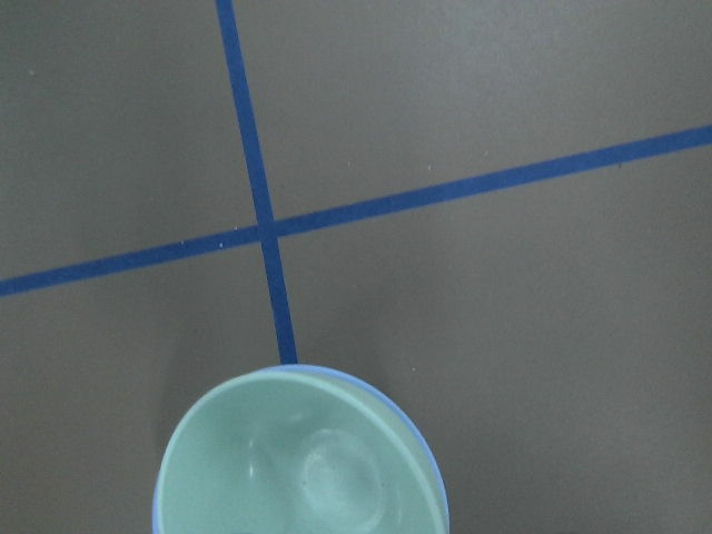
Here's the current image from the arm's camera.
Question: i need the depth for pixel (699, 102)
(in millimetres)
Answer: around 280 millimetres

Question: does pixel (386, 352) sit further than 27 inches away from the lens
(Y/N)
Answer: N

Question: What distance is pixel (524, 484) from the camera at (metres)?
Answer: around 0.273 metres

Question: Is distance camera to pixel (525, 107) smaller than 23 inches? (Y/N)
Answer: Y

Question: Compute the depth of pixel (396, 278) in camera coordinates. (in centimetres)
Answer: around 29.0 centimetres

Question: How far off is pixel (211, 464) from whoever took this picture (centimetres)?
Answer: around 25.4 centimetres

